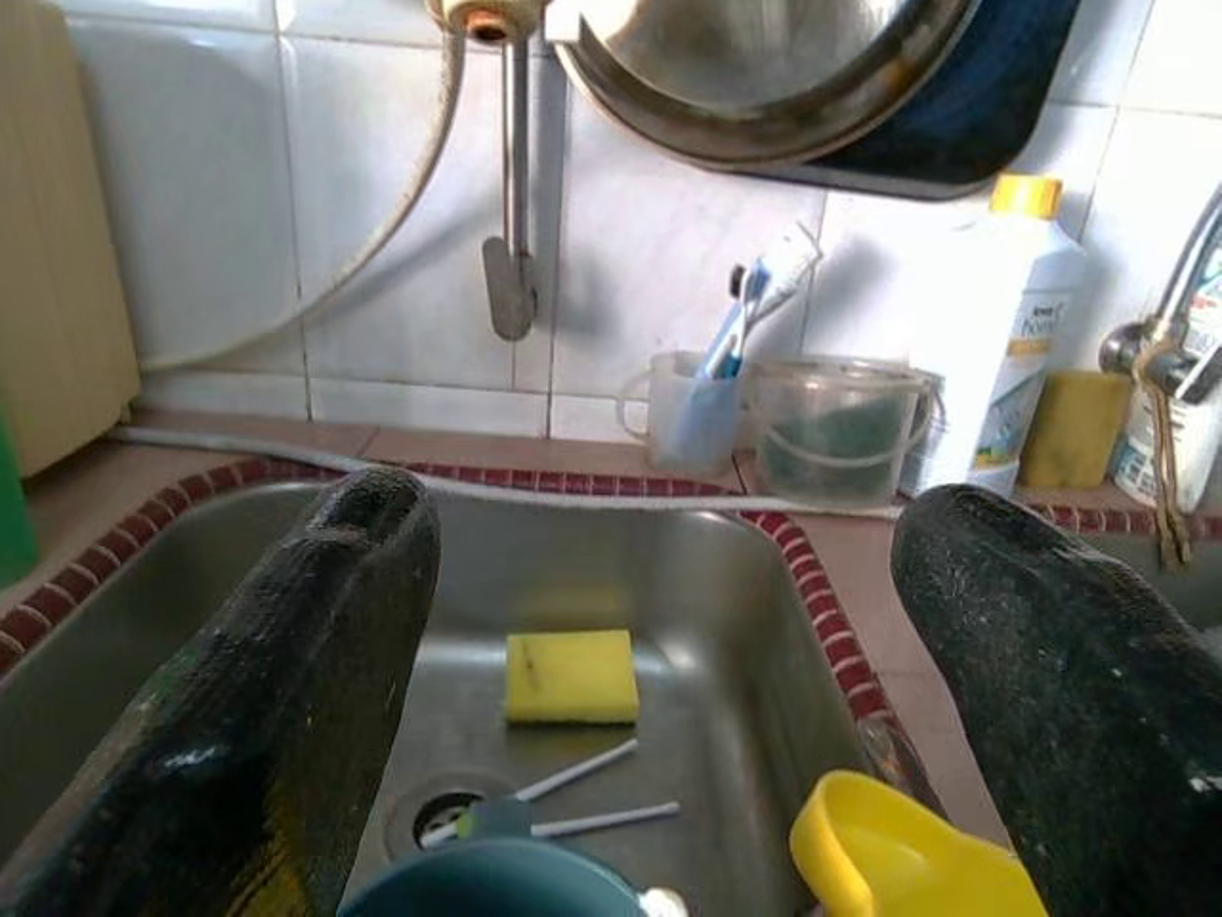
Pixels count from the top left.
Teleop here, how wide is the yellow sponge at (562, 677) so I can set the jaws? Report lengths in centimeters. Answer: Roughly 9.3 centimeters.
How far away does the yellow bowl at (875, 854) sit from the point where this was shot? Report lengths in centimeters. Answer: I'd estimate 20.1 centimeters.
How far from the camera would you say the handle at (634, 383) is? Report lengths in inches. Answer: I'd estimate 23.7 inches.
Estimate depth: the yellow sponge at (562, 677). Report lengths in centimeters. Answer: Close to 55.3 centimeters.
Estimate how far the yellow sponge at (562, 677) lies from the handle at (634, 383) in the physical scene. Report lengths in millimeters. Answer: It's about 229 millimeters.
